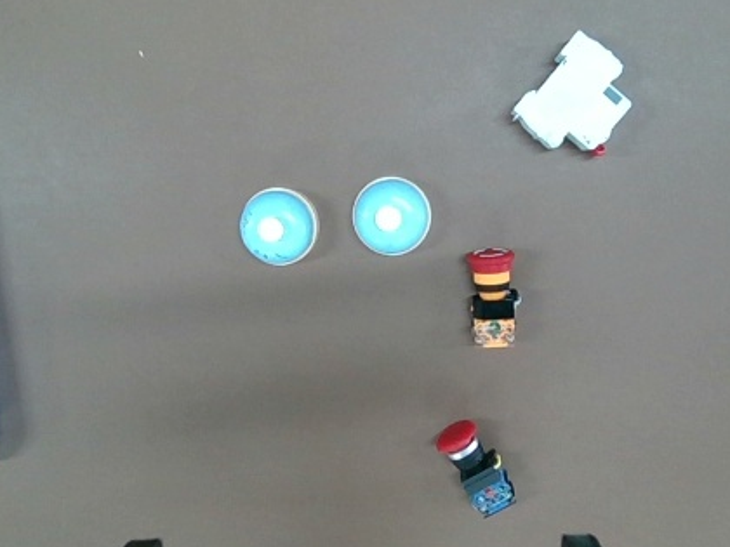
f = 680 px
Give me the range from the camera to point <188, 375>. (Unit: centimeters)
around 60.7 centimeters
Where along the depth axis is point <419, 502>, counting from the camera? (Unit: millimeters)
around 595 millimeters
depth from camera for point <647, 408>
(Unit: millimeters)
around 553 millimeters
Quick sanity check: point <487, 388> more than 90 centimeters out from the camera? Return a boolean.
false
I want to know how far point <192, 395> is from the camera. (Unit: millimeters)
around 609 millimeters
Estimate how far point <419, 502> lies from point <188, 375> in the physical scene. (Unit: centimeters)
around 23.6 centimeters
